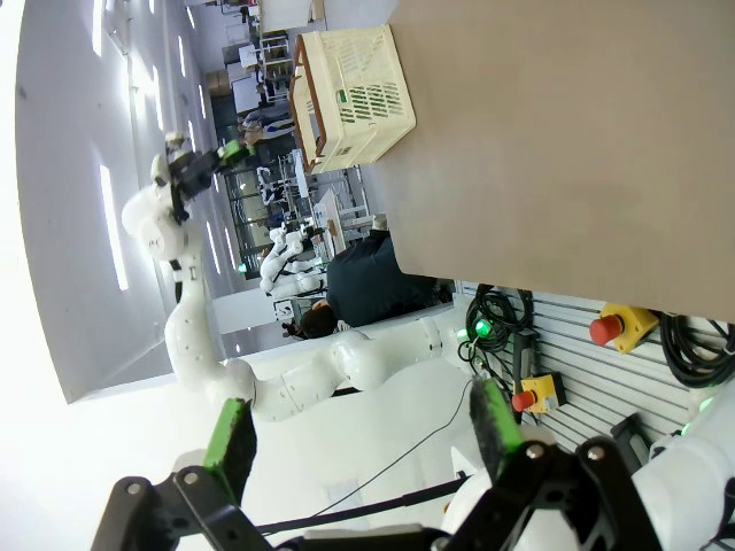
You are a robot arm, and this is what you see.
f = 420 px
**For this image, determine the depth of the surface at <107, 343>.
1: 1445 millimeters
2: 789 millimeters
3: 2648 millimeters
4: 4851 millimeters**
3: 2648 millimeters

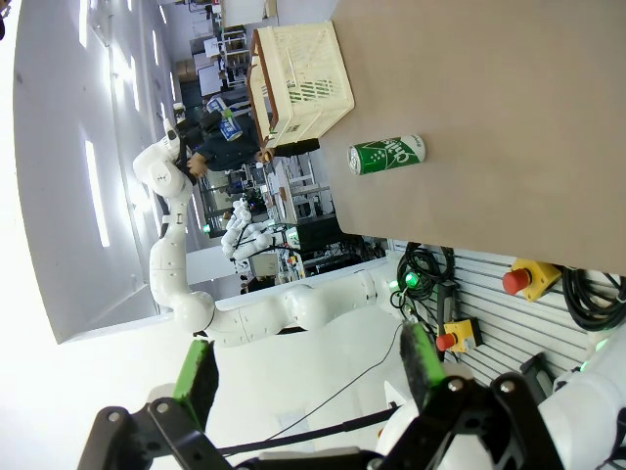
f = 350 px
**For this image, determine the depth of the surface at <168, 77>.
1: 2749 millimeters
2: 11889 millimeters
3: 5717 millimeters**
3: 5717 millimeters

